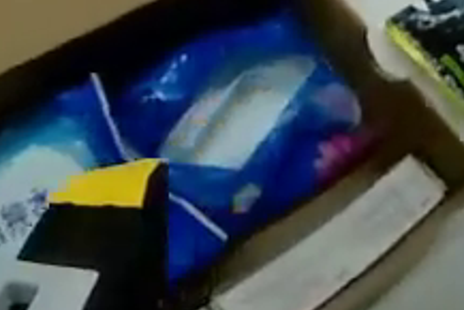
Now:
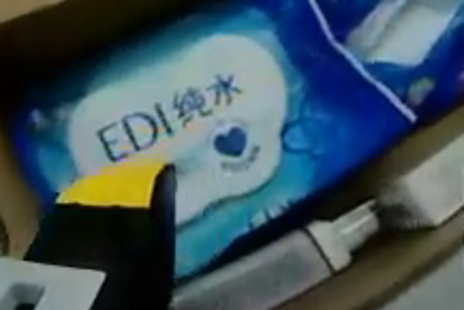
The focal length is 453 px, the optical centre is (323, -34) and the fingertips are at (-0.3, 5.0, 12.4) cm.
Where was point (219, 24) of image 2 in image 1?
[32, 136]
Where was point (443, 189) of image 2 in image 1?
[266, 307]
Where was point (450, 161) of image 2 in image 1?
[278, 276]
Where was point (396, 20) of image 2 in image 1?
[224, 113]
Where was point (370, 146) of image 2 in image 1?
[181, 266]
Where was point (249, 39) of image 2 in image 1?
[60, 151]
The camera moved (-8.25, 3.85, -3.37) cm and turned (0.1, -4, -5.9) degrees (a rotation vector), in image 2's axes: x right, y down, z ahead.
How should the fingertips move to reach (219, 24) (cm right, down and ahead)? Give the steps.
In image 1: (32, 136)
Lens distortion: too large to triangulate
Depth ≈ 21.2 cm
Right of the camera ≈ -5.0 cm
Down from the camera ≈ 2.8 cm
Offset = (right, down, depth) - fingertips = (-5.0, 2.8, 21.2) - (-0.3, 5.0, 12.4) = (-4.7, -2.2, 8.8) cm
If I closed now, would that point be between the fingertips? no
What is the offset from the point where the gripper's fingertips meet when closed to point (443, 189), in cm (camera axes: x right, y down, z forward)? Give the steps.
In image 1: (266, 307)
Lens distortion: too large to triangulate
Depth ≈ 17.8 cm
Right of the camera ≈ 5.3 cm
Down from the camera ≈ 9.9 cm
Offset = (right, down, depth) - fingertips = (5.3, 9.9, 17.8) - (-0.3, 5.0, 12.4) = (5.6, 4.9, 5.4) cm
If I closed now, would that point be between the fingertips? no
